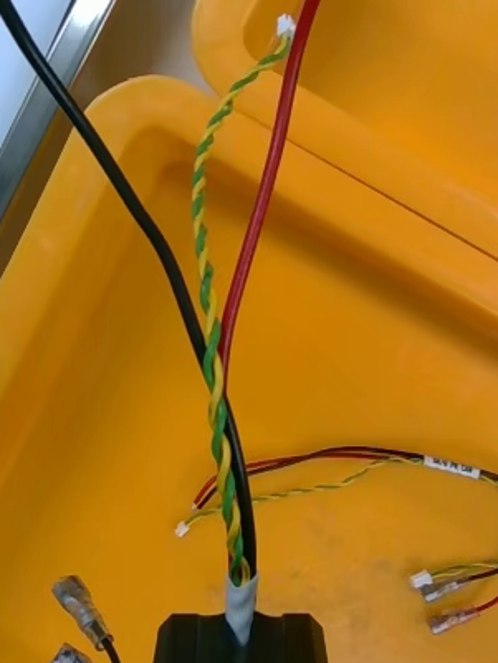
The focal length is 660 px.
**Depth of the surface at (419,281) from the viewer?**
8.3 inches.

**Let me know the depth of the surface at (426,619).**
11.5 inches.

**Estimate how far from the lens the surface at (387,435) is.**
10.9 inches.

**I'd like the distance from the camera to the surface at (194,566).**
11.4 inches.

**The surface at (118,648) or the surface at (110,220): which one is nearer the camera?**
The surface at (110,220).

